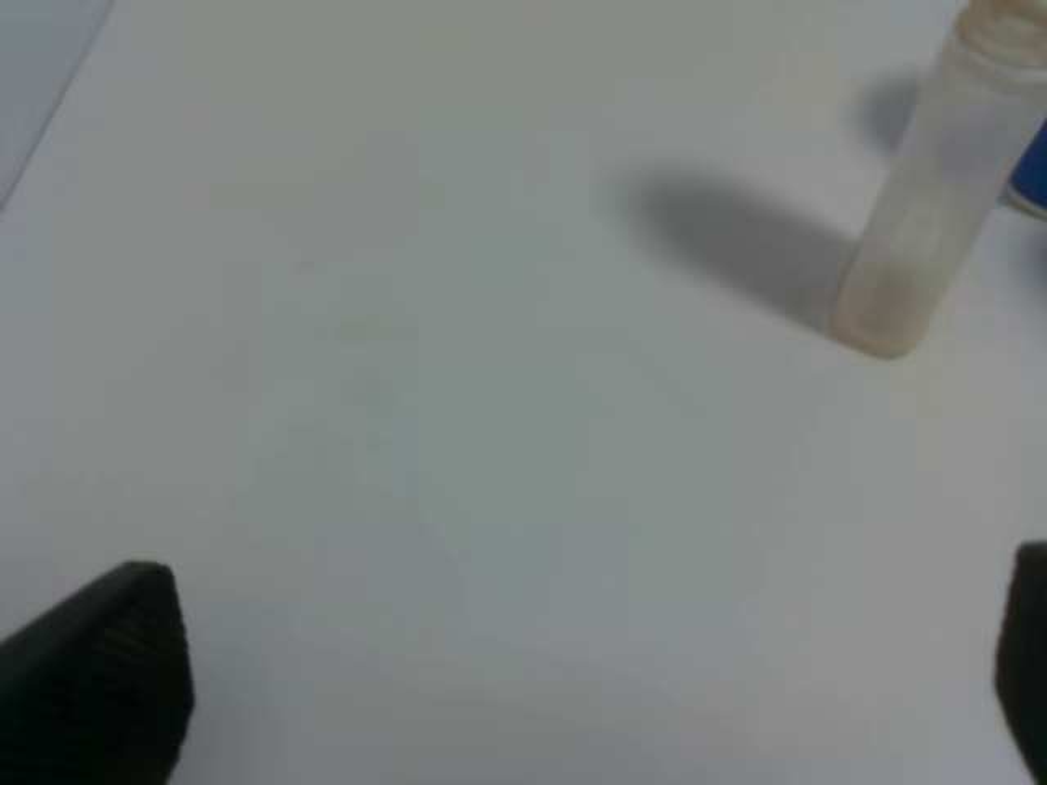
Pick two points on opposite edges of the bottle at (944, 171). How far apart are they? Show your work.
Real size ≈ 4.1 cm
Endpoints: (899, 149), (998, 199)
Size in pixels = sqrt((998 - 899)^2 + (199 - 149)^2) = 111 px
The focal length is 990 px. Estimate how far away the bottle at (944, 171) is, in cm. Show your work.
Depth = focal length * real size / size in pixels = 990 * 4.1 / 111 = 36.6 cm
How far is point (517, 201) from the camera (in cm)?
48.9
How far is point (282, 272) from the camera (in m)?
0.452
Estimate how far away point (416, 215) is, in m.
0.479
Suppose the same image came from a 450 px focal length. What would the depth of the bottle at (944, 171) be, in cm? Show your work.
Depth = focal length * real size / size in pixels = 450 * 4.1 / 111 = 16.6 cm
